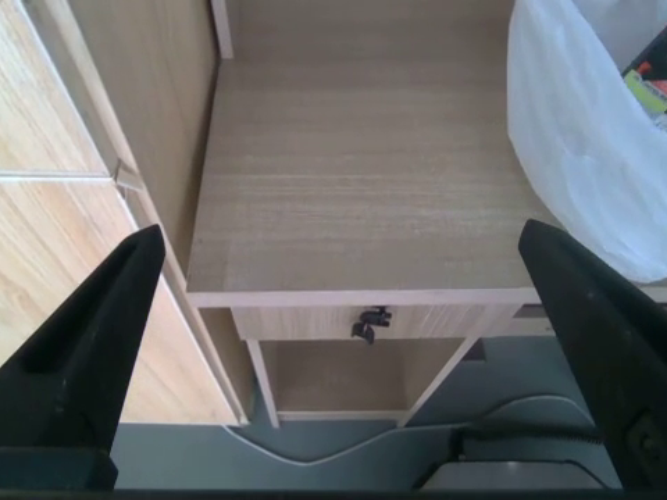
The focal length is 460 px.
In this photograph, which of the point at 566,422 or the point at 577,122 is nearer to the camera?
the point at 577,122

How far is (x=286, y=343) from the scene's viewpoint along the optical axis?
3.215 ft

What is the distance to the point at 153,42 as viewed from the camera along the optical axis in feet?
1.156

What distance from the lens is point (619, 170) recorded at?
355 mm

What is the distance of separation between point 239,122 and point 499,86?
31.1 centimetres

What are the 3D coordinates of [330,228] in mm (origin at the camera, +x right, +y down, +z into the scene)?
(-5, -19, 433)

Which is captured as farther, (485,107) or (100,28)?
(485,107)

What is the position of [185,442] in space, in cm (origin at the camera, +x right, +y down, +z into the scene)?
(-32.6, 42.4, 97.8)

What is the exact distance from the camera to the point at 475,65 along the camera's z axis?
58.8cm

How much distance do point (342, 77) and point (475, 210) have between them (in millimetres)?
235

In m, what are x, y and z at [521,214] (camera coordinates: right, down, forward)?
(0.179, -0.033, 0.459)

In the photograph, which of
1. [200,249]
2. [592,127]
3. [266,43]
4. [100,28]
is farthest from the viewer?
[266,43]

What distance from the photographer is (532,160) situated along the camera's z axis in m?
0.418

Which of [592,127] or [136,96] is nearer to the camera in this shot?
[136,96]

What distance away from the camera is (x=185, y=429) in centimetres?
99.1

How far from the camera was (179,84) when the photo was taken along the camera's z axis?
1.400 ft

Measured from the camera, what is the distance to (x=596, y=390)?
10.0 centimetres

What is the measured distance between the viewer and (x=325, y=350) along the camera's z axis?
982 mm

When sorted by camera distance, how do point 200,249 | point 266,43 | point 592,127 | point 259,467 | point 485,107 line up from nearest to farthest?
1. point 592,127
2. point 200,249
3. point 485,107
4. point 266,43
5. point 259,467

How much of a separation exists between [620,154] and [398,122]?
0.227m

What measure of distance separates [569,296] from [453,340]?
56.9 centimetres

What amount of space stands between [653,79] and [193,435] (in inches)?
38.92

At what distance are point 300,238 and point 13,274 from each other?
277 mm
